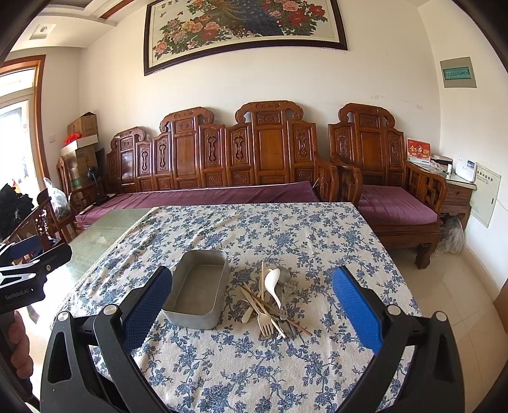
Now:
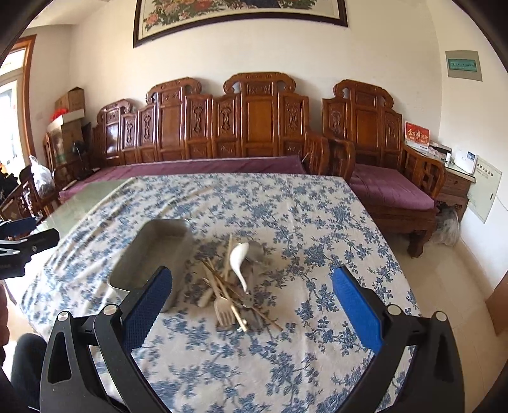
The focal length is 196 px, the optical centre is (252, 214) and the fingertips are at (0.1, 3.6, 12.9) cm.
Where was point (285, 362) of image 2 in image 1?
[315, 360]
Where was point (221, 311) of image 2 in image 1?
[263, 324]
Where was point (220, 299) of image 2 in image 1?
[261, 315]
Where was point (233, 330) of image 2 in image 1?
[273, 338]
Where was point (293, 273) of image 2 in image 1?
[316, 291]
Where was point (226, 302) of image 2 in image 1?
[266, 317]
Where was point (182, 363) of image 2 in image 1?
[232, 369]
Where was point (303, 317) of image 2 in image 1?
[326, 324]
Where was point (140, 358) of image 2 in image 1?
[193, 369]
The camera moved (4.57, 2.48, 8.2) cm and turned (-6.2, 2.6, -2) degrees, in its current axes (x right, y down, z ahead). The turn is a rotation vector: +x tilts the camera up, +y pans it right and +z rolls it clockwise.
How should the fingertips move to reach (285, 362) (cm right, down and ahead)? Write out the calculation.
Same point in image 1: (315, 360)
Lens distortion: too large to triangulate
Depth by eye ≈ 21.4 cm
Right of the camera ≈ 4.6 cm
Down from the camera ≈ 20.8 cm
Offset = (right, down, depth) - fingertips = (4.6, 20.8, 21.4) - (0.1, 3.6, 12.9) = (4.5, 17.2, 8.5) cm
Would the fingertips close on that exact spot? no
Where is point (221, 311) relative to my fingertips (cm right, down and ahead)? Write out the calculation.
Same point in image 1: (263, 324)
Lens distortion: too large to triangulate
Depth by eye ≈ 27.4 cm
Right of the camera ≈ -4.8 cm
Down from the camera ≈ 14.9 cm
Offset = (right, down, depth) - fingertips = (-4.8, 14.9, 27.4) - (0.1, 3.6, 12.9) = (-4.9, 11.3, 14.5) cm
Would the fingertips close on that exact spot? no
